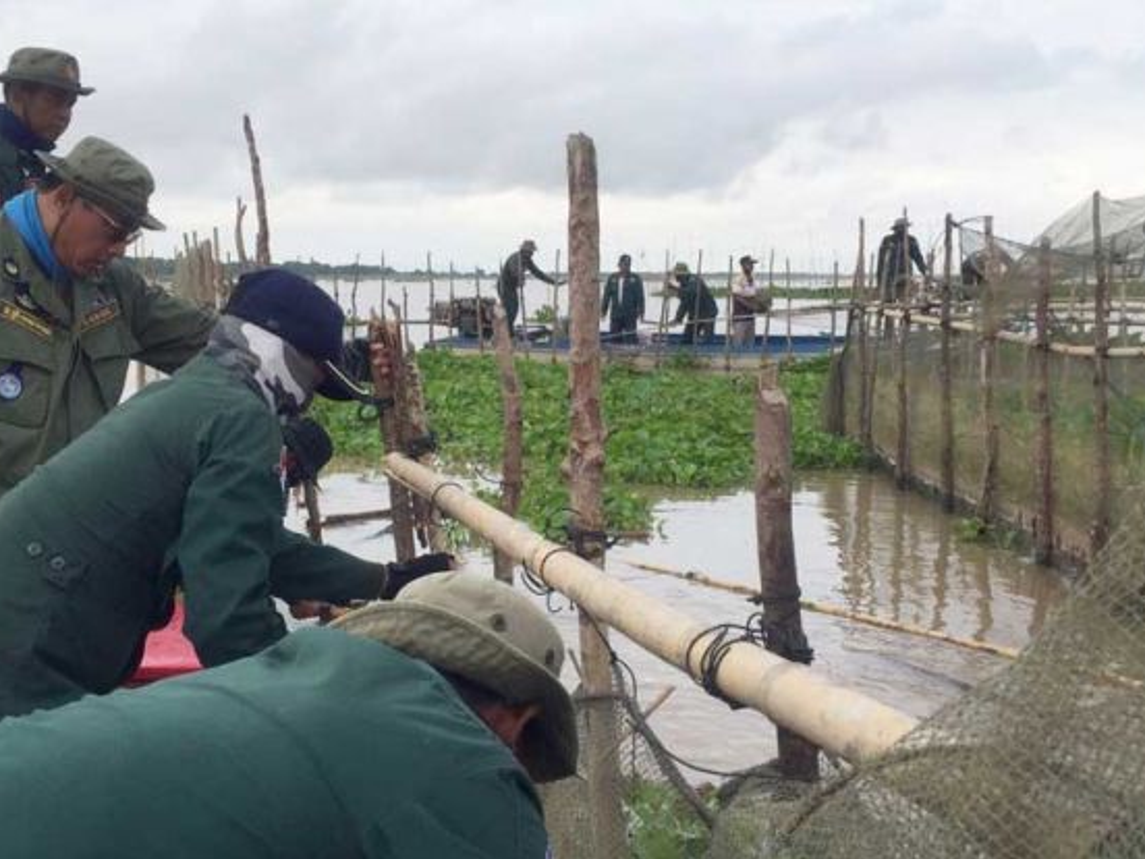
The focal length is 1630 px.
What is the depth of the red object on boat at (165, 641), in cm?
483.0
